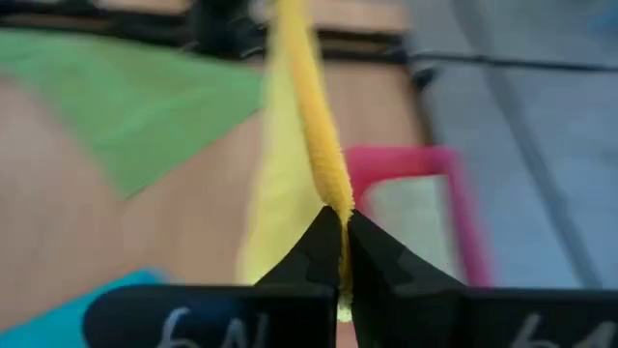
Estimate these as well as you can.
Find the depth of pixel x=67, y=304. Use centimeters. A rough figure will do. 37
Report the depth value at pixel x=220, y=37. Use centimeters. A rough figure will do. 55
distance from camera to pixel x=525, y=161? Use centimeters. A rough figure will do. 199
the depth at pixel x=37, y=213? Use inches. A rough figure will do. 16
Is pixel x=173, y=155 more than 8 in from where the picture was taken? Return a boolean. True
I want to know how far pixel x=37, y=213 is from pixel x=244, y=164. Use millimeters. 276
